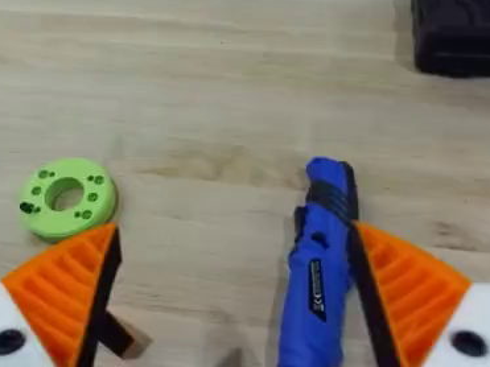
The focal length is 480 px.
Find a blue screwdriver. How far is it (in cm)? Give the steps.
Position in the image: (318, 266)
Endpoints: (289, 287), (346, 294)
Apparent size = sqrt((346 - 289)**2 + (294 - 287)**2) = 57 px
Physical size ~ 4.6 cm
Distance = focal length * physical size / apparent size = 480 * 4.6 / 57 = 38.7 cm
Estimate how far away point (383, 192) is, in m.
0.458
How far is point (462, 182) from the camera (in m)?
0.457
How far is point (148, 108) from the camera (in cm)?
53.0
